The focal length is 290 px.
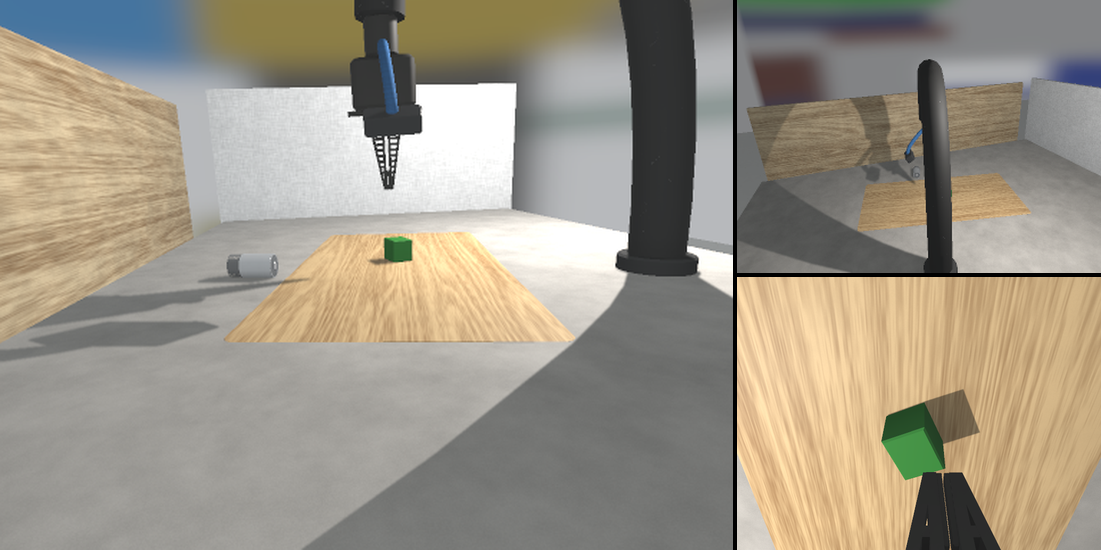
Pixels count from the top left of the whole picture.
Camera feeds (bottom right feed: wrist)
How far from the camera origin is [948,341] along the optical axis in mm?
185

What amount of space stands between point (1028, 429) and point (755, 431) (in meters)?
0.21

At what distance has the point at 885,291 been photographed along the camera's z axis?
6.64 inches

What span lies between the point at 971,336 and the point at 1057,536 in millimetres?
227

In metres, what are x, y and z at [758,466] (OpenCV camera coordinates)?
(-0.138, 0.045, 0.245)

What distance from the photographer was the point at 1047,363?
0.19 m

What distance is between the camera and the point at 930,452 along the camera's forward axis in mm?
191

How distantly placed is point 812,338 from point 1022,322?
0.436 feet

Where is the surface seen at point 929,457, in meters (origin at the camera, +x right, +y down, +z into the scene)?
(0.007, 0.030, 0.193)

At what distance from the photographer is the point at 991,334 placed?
0.18m

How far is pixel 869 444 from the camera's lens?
0.23 metres

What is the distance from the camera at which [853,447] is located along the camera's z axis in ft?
0.76

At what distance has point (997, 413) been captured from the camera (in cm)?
21.3

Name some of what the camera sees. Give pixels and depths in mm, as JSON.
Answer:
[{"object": "block", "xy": [913, 442], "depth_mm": 186}]

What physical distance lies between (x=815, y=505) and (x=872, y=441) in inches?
3.87
